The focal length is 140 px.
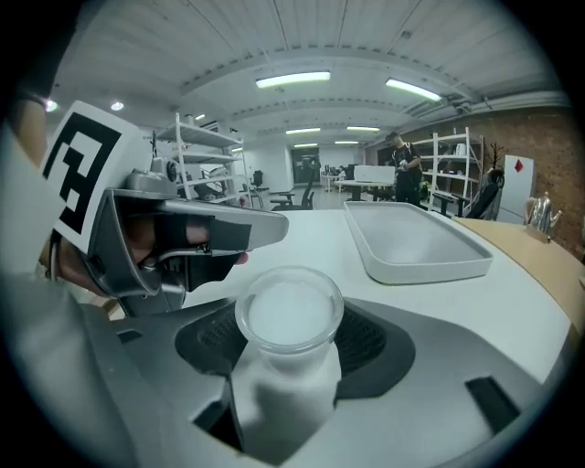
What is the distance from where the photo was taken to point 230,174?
10.445ft

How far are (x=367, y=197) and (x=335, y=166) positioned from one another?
2381 millimetres

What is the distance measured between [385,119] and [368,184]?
154.69 inches

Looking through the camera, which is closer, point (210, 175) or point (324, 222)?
point (324, 222)

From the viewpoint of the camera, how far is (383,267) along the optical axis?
155mm

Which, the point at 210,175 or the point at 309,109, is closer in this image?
the point at 210,175

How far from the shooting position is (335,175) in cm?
546.7

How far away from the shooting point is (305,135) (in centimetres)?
515.9

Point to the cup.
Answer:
[288, 315]

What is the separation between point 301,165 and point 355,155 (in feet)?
7.83

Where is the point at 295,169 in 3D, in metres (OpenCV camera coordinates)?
(0.122, -2.637, 5.642)

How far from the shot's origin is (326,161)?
5477mm

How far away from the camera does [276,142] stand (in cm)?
525.1

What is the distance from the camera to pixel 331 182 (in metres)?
6.01

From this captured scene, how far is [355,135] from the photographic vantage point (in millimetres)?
4959

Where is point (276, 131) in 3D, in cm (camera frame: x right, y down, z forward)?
(-62.7, -382.6, 460.6)

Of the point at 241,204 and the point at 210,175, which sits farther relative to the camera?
the point at 241,204

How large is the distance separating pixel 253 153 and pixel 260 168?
2.569 feet
